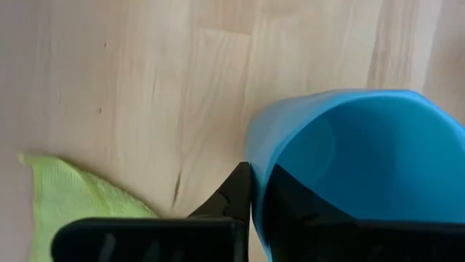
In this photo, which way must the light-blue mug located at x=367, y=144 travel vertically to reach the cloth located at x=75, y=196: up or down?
down

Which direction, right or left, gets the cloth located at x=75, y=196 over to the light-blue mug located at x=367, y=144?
right

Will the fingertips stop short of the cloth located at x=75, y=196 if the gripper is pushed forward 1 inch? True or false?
true

